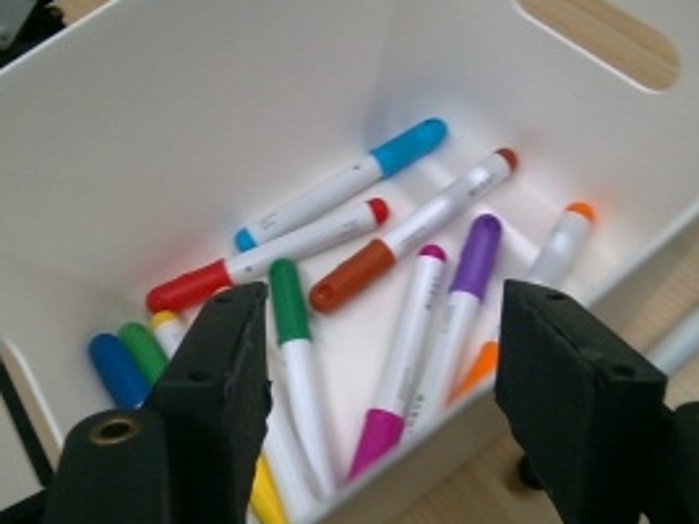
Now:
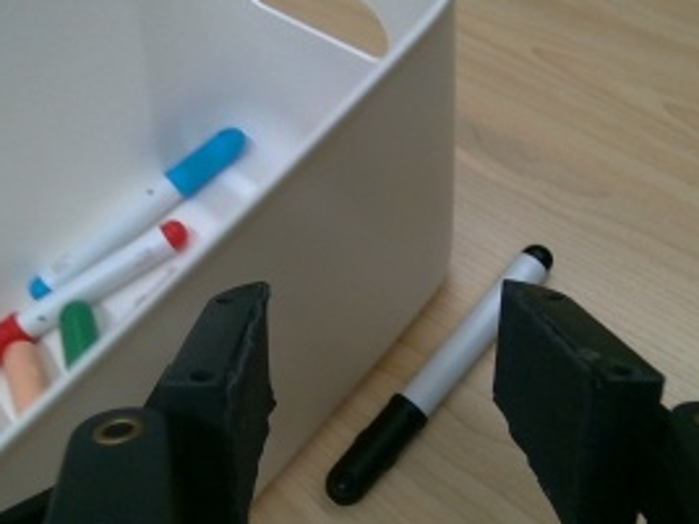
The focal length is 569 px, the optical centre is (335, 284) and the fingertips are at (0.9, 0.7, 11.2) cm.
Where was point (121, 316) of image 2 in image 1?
[319, 278]
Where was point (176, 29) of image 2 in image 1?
[420, 23]
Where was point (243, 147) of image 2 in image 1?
[444, 138]
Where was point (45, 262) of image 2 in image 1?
[251, 218]
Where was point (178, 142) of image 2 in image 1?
[383, 124]
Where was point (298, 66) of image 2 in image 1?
[539, 76]
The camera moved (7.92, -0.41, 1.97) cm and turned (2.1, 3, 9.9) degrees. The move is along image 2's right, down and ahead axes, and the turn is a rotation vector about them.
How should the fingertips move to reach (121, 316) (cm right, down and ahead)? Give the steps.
Same point in image 1: (319, 278)
Lens distortion: small
Without the rotation = (319, 278) rotated by (-2.1, -3, -9.9) degrees = (290, 304)
Parallax in x = 290 − 121 = 169 px
Pixels from centre = 290 − 335 = -45 px
Depth = (focal length × move right − pixels from centre × move ahead) / parallax = (569 × 7.92 − (-45) × 1.97) / 169 = (4506.48 − (-88.65)) / 169 = 4595.13 / 169 = 27.2 cm
Right of the camera = (x − centre x) × depth / focal length = (121 − 335) × 27.2 / 569 = -10.2 cm
Down from the camera = (y − centre y) × depth / focal length = (316 − 284) × 27.2 / 569 = 1.5 cm
Offset = (right, down, depth) − fingertips = (-10.2, 1.5, 27.2) − (0.9, 0.7, 11.2) = (-11.1, 0.8, 16.0) cm
Would the fingertips close on that exact spot? no
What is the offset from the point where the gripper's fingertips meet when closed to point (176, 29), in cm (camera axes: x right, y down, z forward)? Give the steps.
Same point in image 1: (420, 23)
Lens distortion: small
Without the rotation = (420, 23) rotated by (-2.1, -3, -9.9) degrees = (345, 41)
Parallax in x = 345 − 176 = 169 px
Pixels from centre = 345 − 335 = 10 px
Depth = (focal length × move right − pixels from centre × move ahead) / parallax = (569 × 7.92 − 10 × 1.97) / 169 = (4506.48 − 19.7) / 169 = 4486.78 / 169 = 26.5 cm
Right of the camera = (x − centre x) × depth / focal length = (176 − 335) × 26.5 / 569 = -7.4 cm
Down from the camera = (y − centre y) × depth / focal length = (29 − 284) × 26.5 / 569 = -11.9 cm
Offset = (right, down, depth) − fingertips = (-7.4, -11.9, 26.5) − (0.9, 0.7, 11.2) = (-8.3, -12.6, 15.3) cm
Would the fingertips close on that exact spot? no
